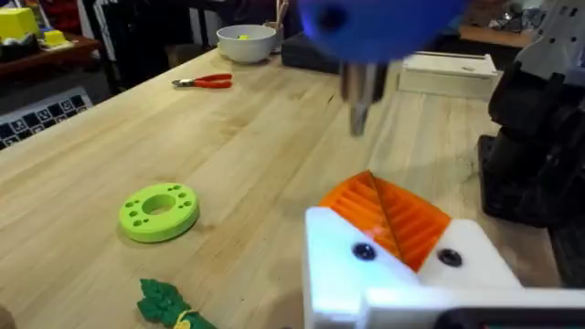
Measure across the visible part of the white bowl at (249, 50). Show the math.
Actual size ≈ 13.7 cm
Edge pixels: (218, 44), (273, 44)
Size in pixels = 273 - 218 = 55 px
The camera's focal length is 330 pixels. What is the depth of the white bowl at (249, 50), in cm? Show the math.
Depth = focal length · actual size / size in pixels = 330 · 13.7 / 55 = 82.2 cm
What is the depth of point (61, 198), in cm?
43.5
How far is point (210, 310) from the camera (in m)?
0.309
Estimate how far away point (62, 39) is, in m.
1.382
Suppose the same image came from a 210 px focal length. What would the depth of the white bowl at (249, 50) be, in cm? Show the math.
Depth = focal length · actual size / size in pixels = 210 · 13.7 / 55 = 52.3 cm
